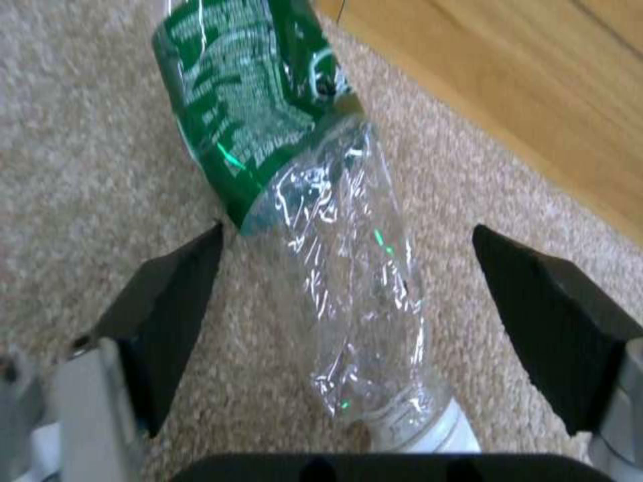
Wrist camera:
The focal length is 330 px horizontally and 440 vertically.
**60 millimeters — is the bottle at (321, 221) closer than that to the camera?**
No

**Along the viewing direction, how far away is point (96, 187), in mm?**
120 millimeters

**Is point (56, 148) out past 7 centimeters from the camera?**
Yes

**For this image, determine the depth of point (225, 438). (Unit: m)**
0.104 meters

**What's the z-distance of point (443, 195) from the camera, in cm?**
18.6 centimeters

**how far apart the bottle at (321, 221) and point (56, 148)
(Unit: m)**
0.102 meters

